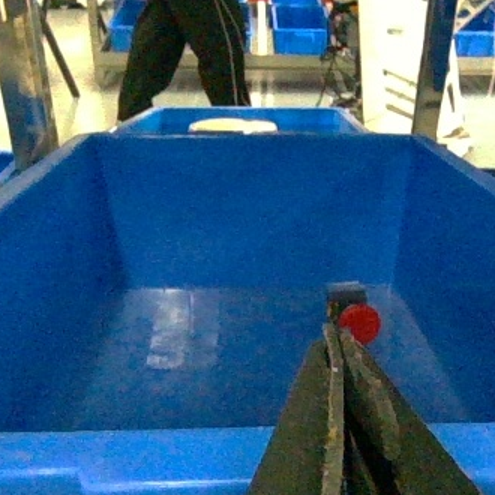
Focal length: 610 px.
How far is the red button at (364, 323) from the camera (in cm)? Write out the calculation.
Actual size: about 3.5 cm
Opposite edges: (347, 309), (377, 334)
Size in pixels = sqrt((377 - 347)^2 + (334 - 309)^2) = 39 px
Depth = focal length * actual size / size in pixels = 610 * 3.5 / 39 = 54.7 cm
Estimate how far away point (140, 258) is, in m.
0.65
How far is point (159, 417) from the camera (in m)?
0.46
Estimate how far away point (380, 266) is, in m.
0.66
